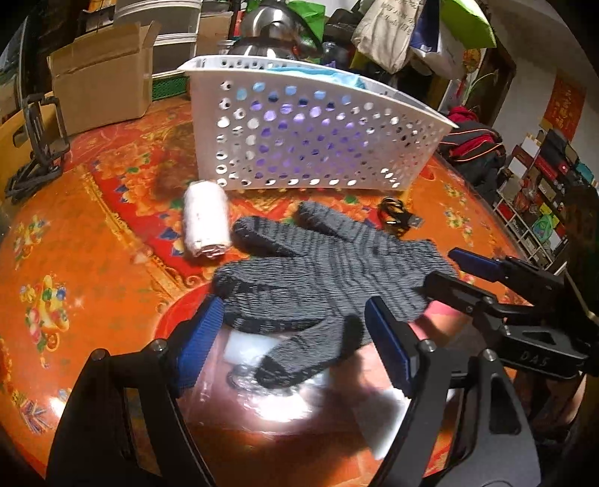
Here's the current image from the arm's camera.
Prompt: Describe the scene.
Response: Dark grey knitted items lie on a glossy orange patterned table, with black gripper jaws with blue pads in the foreground. Behind them are a small white roll, a white basket with holes and a cardboard box. The room beyond is cluttered with bags and shelves of items.

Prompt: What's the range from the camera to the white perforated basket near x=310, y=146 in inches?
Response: 7.4

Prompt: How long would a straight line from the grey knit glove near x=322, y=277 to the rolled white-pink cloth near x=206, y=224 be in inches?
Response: 3.5

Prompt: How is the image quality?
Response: Slightly soft, with glare on the table

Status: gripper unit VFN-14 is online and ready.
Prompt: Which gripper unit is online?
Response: The gripper unit online is VFN-14.

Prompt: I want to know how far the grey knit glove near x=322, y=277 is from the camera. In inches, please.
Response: 6.1

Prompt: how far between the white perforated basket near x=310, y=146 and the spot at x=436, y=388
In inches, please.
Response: 7.4

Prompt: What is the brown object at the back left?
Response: It is an open cardboard box.

